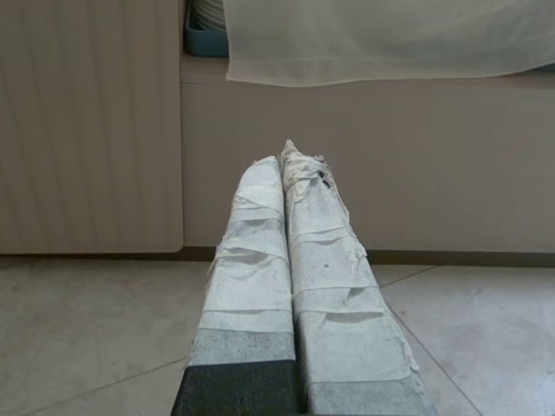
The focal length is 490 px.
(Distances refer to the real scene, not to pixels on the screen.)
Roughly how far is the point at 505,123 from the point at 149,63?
59.1 cm

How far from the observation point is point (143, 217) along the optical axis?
907mm

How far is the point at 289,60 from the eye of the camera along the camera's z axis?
2.511ft

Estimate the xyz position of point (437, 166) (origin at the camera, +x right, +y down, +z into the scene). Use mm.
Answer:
(284, -74, 898)

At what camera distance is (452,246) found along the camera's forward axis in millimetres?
1032

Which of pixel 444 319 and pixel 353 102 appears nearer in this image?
pixel 353 102

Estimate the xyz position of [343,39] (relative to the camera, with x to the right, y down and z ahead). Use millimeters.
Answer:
(103, -265, 776)

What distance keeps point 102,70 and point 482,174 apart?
0.675m

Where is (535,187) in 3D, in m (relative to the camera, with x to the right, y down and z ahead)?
(0.475, -0.039, 0.941)

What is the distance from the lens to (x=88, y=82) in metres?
0.718

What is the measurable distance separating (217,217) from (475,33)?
53.9 centimetres

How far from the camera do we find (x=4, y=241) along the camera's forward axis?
927mm

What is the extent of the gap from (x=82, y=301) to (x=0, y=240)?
0.205 metres

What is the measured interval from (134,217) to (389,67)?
51.9cm

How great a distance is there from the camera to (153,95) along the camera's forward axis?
2.438 feet

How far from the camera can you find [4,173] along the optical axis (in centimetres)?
81.8

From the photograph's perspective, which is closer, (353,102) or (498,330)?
(353,102)

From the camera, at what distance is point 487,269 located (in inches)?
42.08

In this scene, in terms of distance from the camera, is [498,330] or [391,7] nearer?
[391,7]

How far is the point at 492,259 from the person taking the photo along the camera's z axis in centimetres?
106.4

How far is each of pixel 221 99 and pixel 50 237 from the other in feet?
1.468
